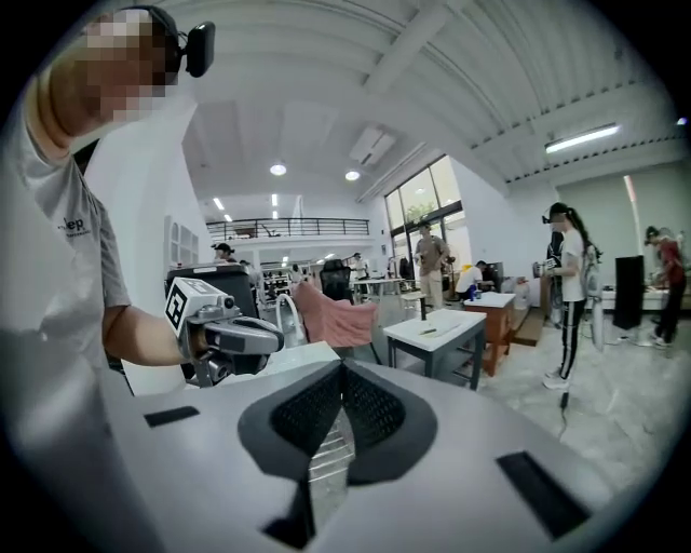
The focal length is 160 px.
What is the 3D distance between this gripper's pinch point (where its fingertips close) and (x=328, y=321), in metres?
1.24

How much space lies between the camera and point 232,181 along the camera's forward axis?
16.823 feet

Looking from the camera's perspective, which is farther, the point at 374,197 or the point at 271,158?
the point at 374,197

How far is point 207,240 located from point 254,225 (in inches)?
147.50

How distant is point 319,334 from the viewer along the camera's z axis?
52.23 inches

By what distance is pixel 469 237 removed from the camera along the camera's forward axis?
3802 mm

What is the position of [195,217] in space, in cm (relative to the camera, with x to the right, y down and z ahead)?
(-281.7, -115.0, 236.8)

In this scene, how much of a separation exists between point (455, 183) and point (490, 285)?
351.1 centimetres

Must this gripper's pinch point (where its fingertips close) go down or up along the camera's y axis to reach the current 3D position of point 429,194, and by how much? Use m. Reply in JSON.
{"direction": "up", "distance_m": 3.043}

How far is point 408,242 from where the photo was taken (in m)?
6.30

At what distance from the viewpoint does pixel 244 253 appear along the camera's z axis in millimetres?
5837

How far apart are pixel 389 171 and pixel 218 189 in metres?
6.79

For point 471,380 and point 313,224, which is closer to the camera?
point 471,380

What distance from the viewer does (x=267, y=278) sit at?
667.4 centimetres

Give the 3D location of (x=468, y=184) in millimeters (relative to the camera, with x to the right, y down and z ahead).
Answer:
(3455, -2608, 3510)

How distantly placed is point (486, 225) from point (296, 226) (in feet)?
22.63

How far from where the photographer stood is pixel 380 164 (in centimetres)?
581.5

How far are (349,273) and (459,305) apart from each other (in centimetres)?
263.5

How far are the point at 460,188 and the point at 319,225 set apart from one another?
5.63m

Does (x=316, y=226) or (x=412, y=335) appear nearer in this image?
(x=412, y=335)

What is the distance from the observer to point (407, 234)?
6.28 metres

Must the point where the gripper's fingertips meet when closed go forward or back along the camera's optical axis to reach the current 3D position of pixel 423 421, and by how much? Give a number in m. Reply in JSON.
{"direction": "back", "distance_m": 0.061}

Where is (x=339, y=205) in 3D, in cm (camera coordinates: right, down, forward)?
(-20.3, -351.7, 754.9)

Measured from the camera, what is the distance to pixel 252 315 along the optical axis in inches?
39.44

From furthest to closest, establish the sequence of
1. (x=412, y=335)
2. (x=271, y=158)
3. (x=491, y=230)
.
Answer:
1. (x=271, y=158)
2. (x=491, y=230)
3. (x=412, y=335)

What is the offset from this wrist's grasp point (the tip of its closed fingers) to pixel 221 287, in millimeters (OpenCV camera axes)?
(-725, 7, 740)

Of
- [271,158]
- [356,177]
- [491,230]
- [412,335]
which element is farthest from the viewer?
[356,177]
